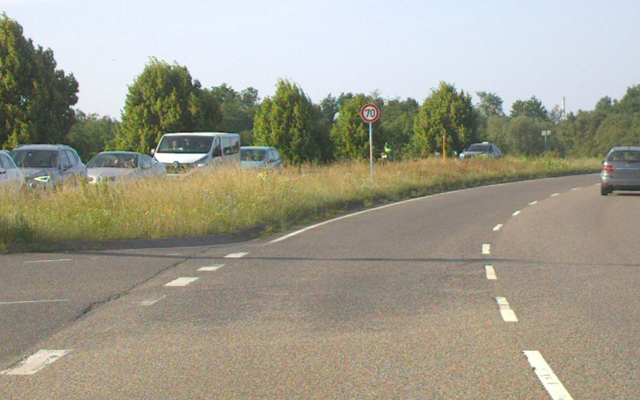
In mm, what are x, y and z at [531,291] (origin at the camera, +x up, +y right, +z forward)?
(-984, 2282, 22144)

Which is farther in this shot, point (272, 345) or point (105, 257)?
point (105, 257)

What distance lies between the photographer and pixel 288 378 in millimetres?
13626

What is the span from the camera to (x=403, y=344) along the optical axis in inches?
636

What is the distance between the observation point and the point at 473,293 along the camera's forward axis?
21.9m

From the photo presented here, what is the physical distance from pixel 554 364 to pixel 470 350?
1.12 m

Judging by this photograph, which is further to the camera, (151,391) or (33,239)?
(33,239)

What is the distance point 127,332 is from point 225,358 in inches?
86.1

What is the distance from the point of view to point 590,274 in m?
25.4

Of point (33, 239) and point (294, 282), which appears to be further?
point (33, 239)

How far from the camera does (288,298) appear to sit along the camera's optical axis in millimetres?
20758

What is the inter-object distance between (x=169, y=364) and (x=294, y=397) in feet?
6.76

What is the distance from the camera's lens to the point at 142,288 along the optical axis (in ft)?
73.1

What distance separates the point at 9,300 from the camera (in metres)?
20.2

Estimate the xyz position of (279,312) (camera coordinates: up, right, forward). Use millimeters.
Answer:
(-1045, -380, 19117)

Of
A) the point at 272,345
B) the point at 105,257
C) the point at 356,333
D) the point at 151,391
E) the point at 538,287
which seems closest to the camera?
the point at 151,391

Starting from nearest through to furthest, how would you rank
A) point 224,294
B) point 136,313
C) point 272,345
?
point 272,345
point 136,313
point 224,294

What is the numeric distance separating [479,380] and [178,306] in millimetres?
6465

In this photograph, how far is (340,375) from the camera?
13783 millimetres

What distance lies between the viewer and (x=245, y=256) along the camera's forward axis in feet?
94.4

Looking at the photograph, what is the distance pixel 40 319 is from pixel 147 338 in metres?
2.17

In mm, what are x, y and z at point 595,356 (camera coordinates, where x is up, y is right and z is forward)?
(-1150, 2042, 15150)

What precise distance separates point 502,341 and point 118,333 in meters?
3.15
